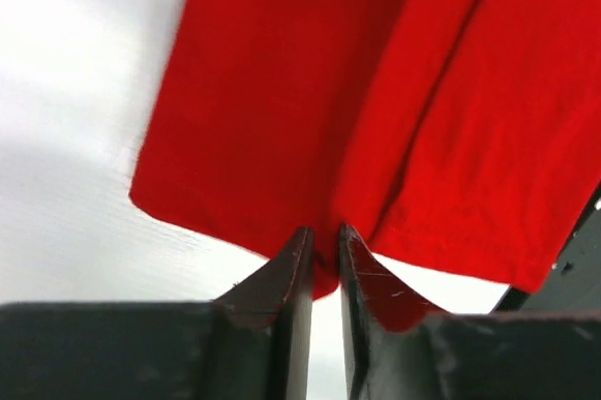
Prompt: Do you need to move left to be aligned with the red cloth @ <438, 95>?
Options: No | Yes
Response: No

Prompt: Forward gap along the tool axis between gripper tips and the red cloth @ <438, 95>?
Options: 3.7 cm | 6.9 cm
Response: 6.9 cm

